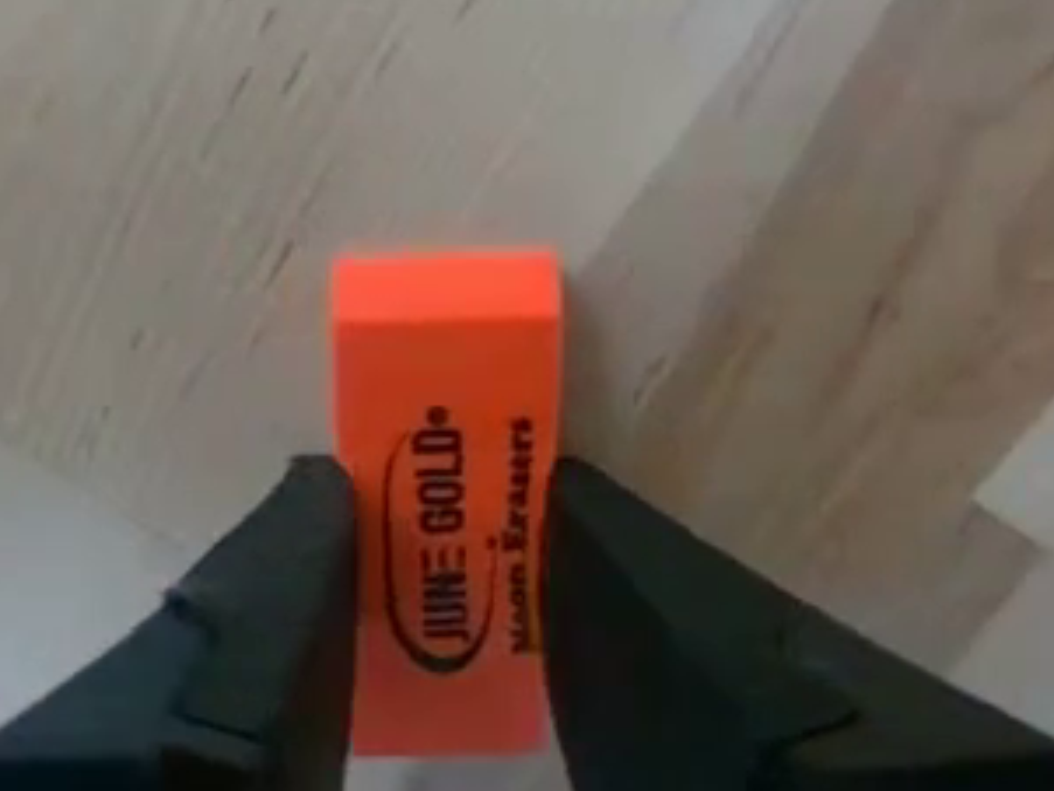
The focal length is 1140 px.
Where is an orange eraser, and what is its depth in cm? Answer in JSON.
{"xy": [449, 313], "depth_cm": 9.3}
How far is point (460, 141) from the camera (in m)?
0.095
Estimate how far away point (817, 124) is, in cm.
9.4
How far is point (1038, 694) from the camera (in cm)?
10.6
